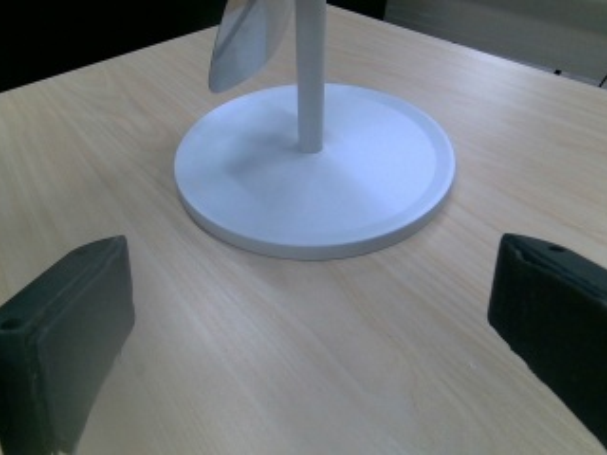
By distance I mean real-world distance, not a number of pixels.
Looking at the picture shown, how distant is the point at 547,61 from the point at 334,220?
137.6 cm

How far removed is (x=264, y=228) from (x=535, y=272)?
18.6cm

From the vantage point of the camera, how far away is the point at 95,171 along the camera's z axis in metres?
0.322

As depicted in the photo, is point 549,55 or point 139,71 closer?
point 139,71

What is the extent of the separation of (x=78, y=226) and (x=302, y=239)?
0.159 meters

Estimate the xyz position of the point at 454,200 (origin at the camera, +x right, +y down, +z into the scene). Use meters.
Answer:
(0.101, -0.019, 0.287)

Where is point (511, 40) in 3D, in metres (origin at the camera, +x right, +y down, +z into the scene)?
(0.660, -0.597, 1.356)

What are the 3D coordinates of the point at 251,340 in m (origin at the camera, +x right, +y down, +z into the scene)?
(-0.027, 0.058, 0.212)

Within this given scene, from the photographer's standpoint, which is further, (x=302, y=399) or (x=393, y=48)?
(x=393, y=48)

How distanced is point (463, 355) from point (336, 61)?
351 mm

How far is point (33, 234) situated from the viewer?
0.890ft

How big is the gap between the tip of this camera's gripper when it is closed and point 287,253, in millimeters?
136

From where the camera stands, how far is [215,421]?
18.2cm

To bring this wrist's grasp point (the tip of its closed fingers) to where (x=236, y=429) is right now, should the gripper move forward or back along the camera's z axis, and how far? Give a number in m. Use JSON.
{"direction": "forward", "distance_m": 0.067}

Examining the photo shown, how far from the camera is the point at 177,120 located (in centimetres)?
37.6

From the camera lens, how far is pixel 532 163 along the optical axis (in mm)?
314

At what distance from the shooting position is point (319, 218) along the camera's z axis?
26.0 cm

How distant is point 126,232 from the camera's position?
27.1cm

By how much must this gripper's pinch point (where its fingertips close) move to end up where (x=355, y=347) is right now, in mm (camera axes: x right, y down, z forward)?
(25, 54, 95)

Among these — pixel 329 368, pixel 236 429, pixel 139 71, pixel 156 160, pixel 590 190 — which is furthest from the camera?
pixel 139 71

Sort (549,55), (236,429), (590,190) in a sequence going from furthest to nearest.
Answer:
(549,55) > (590,190) > (236,429)

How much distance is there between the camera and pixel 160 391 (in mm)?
192

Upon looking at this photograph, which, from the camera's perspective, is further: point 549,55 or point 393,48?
point 549,55

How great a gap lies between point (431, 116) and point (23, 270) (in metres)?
0.334

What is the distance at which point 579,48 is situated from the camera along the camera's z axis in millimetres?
1232

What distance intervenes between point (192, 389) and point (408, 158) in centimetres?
21.3

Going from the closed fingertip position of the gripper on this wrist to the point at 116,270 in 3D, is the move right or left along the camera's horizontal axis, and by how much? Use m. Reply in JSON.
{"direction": "left", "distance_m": 0.039}
